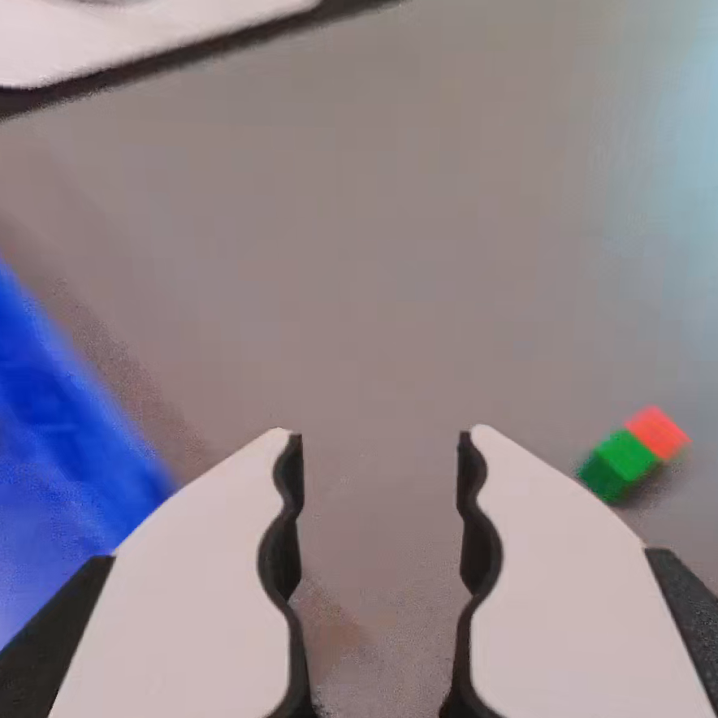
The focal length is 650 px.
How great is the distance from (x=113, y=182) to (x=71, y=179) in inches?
0.72

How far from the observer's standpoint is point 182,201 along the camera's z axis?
0.338 m

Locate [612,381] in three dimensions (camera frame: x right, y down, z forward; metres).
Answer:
(0.120, 0.013, 0.307)

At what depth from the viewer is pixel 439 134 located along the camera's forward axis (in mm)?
405

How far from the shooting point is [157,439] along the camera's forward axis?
0.255m

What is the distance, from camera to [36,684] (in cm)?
7.0

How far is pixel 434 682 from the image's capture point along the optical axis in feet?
0.685

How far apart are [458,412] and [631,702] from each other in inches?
8.64

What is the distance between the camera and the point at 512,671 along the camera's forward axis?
0.069m

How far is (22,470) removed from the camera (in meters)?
0.235

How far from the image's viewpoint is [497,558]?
8.8 cm

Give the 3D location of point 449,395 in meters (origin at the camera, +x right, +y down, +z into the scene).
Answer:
(0.041, 0.019, 0.288)

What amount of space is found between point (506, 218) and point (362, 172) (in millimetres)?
80

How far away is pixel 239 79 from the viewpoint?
0.405m

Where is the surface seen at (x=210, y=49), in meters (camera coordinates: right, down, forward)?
(-0.083, -0.170, 0.419)
